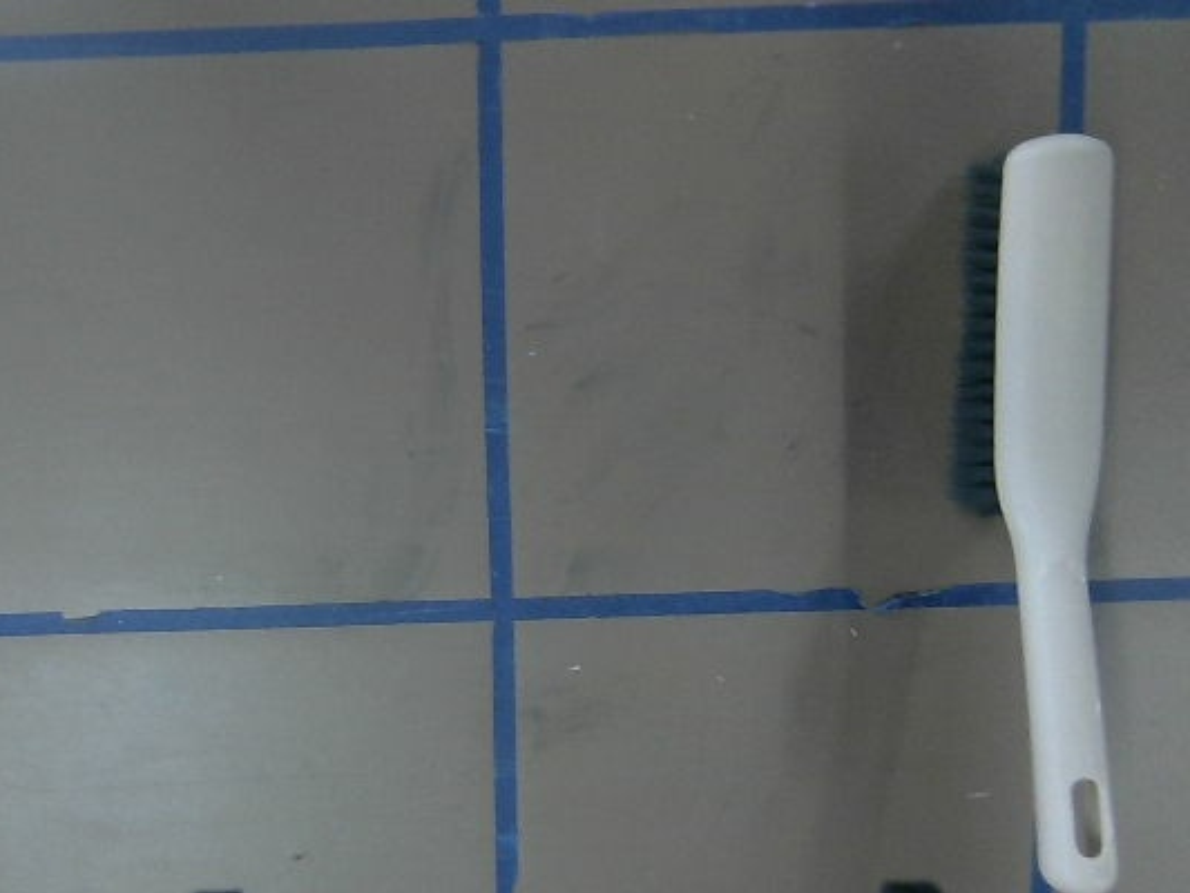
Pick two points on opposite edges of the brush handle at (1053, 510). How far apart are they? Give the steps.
True span: about 27.1 cm
Edges: (1053, 137), (1055, 887)
Span in pixels = sqrt((1055 - 1053)^2 + (887 - 137)^2) = 750 px
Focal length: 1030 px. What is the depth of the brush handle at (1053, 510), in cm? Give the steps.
Depth = focal length * true span / span in pixels = 1030 * 27.1 / 750 = 37.2 cm
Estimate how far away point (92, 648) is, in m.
0.451
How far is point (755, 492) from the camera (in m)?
0.441
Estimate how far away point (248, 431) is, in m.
0.439
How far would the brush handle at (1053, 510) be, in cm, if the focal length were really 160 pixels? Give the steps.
Depth = focal length * true span / span in pixels = 160 * 27.1 / 750 = 5.8 cm
